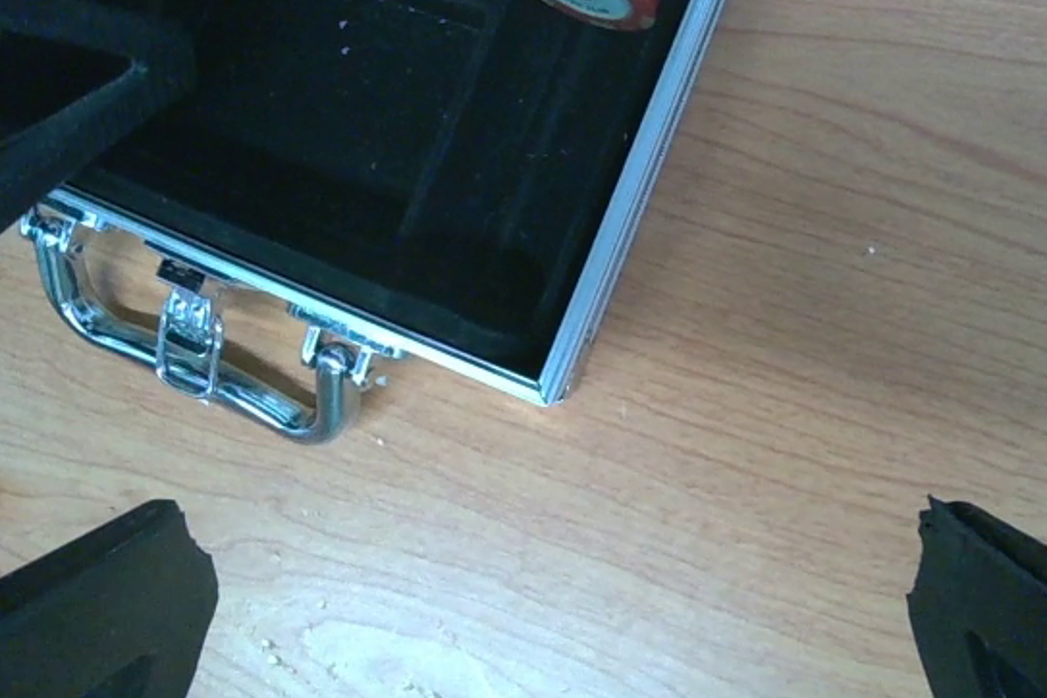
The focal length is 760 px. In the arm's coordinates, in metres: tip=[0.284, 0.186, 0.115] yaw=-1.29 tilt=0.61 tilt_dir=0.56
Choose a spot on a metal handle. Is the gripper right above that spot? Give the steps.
Metal handle: at (224, 382)
Going straight down, the gripper lands at: (634, 459)
Error right in the image ≈ -0.113 m
Error up in the image ≈ 0.018 m
Image right, in the arm's axes = (cos(yaw), sin(yaw)) = (cos(-1.29), sin(-1.29)) = (0.277, -0.961)
Image up, in the arm's axes = (-sin(yaw), cos(yaw)) = (0.961, 0.277)
Move = error right × image right + error up × image up = -0.113 × (0.277, -0.961) + 0.018 × (0.961, 0.277) = (-0.014, 0.114) m
Target = tip + move = (0.284, 0.186) + (-0.014, 0.114) = (0.270, 0.300) m
Length of the move = √((-0.014)² + 0.114²) = 0.115 m
Lined up (within 0.02 m)? 0.115 ≥ 0.02, so no
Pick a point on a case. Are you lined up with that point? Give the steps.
Case: at (407, 151)
Going straight down, the gripper lands at: (634, 459)
Error right in the image ≈ -0.062 m
Error up in the image ≈ 0.084 m
Image right, in the arm's axes = (cos(yaw), sin(yaw)) = (cos(-1.29), sin(-1.29)) = (0.277, -0.961)
Image up, in the arm's axes = (-sin(yaw), cos(yaw)) = (0.961, 0.277)
Move = error right × image right + error up × image up = -0.062 × (0.277, -0.961) + 0.084 × (0.961, 0.277) = (0.064, 0.083) m
Target = tip + move = (0.284, 0.186) + (0.064, 0.083) = (0.348, 0.269) m
Length of the move = √(0.064² + 0.083²) = 0.105 m
Lined up (within 0.02 m)? 0.105 ≥ 0.02, so no
